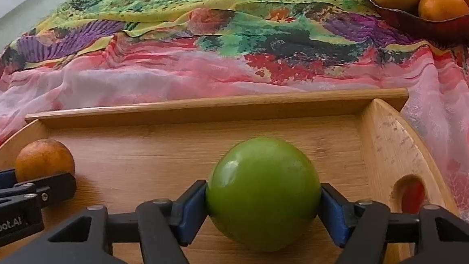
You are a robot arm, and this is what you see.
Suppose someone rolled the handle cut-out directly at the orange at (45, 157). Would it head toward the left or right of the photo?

left

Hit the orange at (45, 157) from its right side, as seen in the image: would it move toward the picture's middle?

no

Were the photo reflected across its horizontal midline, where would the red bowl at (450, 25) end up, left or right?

right

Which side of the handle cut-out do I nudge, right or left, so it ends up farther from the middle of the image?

left

